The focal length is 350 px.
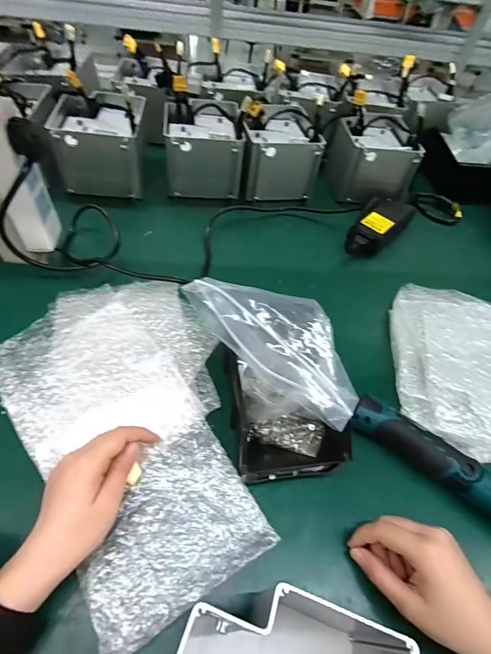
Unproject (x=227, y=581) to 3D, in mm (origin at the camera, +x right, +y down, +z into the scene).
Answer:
(-14, 208, 290)

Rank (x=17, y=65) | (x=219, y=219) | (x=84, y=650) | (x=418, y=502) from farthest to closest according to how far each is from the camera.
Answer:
(x=17, y=65), (x=219, y=219), (x=418, y=502), (x=84, y=650)

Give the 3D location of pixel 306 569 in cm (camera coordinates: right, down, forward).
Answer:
(5.3, 21.3, 31.2)

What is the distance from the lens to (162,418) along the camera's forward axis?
359 mm

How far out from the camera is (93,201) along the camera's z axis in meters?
0.60

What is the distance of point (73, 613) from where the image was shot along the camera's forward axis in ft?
0.91

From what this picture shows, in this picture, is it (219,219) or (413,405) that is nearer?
(413,405)

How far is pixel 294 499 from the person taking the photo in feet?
1.13

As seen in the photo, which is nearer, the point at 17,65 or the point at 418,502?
the point at 418,502

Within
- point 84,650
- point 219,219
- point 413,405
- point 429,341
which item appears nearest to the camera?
point 84,650

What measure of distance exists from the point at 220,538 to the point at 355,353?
267 mm

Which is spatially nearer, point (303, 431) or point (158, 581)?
point (158, 581)

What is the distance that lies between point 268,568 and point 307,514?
0.195 ft

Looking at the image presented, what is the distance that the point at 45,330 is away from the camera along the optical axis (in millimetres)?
419

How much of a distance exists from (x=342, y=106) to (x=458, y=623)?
0.80 meters

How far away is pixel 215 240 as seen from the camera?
22.35 inches

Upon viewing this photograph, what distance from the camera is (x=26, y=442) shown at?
0.34 meters

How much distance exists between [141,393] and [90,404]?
5.3cm

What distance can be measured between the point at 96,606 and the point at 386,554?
0.802ft

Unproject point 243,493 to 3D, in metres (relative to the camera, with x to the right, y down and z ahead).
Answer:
(-0.002, 0.160, 0.340)

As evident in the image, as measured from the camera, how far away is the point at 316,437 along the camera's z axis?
36.0cm

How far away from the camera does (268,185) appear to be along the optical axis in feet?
2.04

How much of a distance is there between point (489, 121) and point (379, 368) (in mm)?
611
